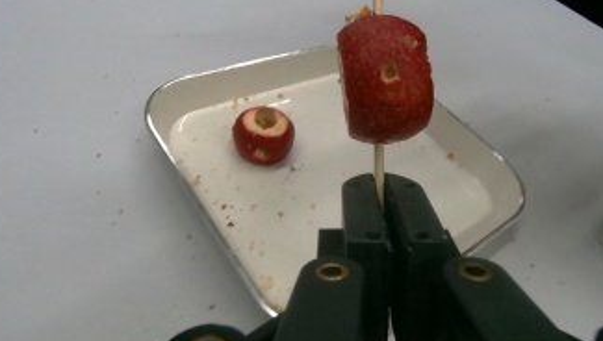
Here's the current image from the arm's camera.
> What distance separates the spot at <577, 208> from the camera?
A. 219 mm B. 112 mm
A.
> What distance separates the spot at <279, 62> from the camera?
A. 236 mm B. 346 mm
A.
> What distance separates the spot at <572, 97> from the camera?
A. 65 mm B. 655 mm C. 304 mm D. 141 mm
C.
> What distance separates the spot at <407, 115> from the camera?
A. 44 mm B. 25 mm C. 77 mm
C.
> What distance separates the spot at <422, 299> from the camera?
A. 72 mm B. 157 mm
A.
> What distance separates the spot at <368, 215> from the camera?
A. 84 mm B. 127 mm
A.
